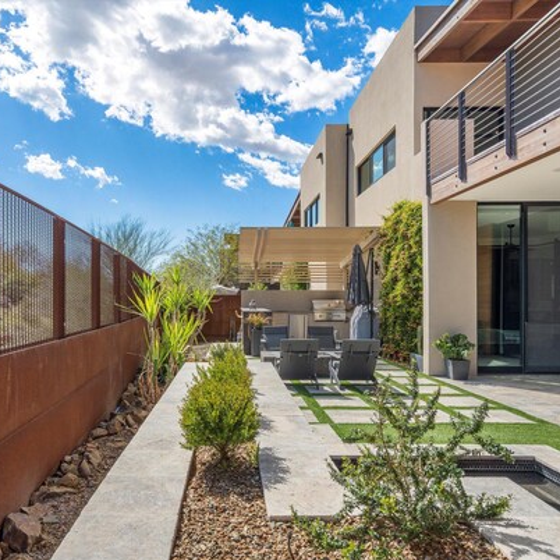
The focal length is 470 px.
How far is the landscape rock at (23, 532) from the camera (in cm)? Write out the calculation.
Edge pixels: (1, 532), (41, 532)
Actual span ≈ 28.4 cm
Span in pixels = 41 − 1 = 40 px
Distance = focal length × actual span / span in pixels = 470 × 28.4 / 40 = 333.7 cm
